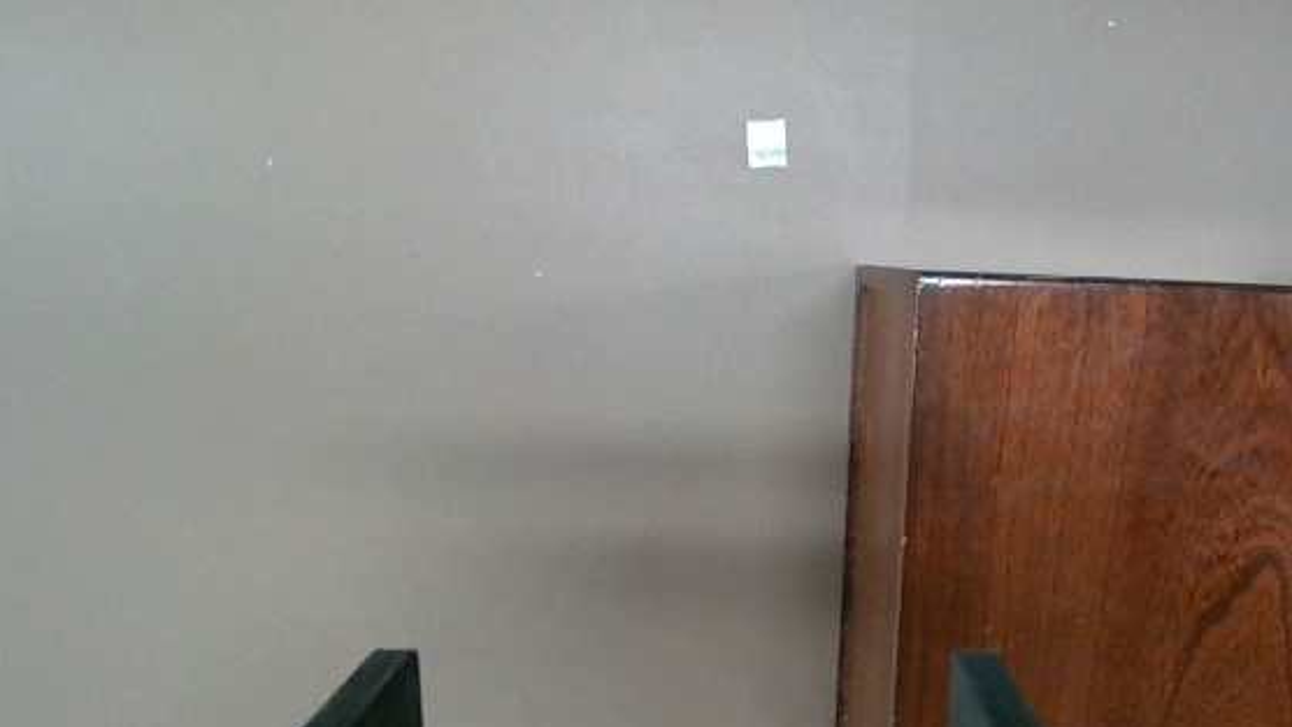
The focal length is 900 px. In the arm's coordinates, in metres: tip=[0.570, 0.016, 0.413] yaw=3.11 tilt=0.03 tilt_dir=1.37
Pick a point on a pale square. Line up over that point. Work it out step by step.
Pale square: pixel (770, 140)
Spot straight below the gripper: (731, 364)
Offset right in the image ≈ 0.027 m
Offset up in the image ≈ 0.141 m
Image right, in the arm's axes = (cos(yaw), sin(yaw)) = (cos(3.11), sin(3.11)) = (-1.000, 0.032)
Image up, in the arm's axes = (-sin(yaw), cos(yaw)) = (-0.032, -1.000)
Move = offset right * image right + offset up * image up = 0.027 * (-1.000, 0.032) + 0.141 * (-0.032, -1.000) = (-0.032, -0.140) m
New position = tip + move = (0.570, 0.016) + (-0.032, -0.140) = (0.538, -0.124) m
Distance to move = sqrt((-0.032)^2 + (-0.140)^2) = 0.144 m
Already lined up (within 0.02 m)? 0.144 >= 0.02, so no
